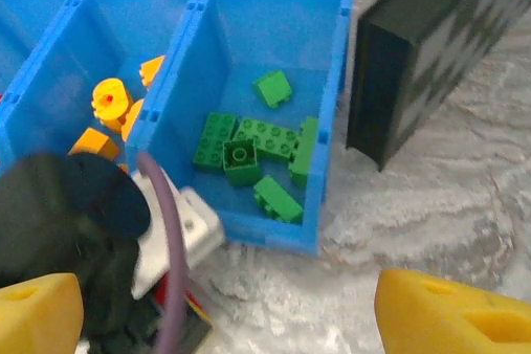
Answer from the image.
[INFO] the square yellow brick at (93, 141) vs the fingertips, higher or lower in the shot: higher
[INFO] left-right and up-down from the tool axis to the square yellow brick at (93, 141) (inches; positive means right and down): [-5.6, 4.9]
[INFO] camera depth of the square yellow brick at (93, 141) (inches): 17.6
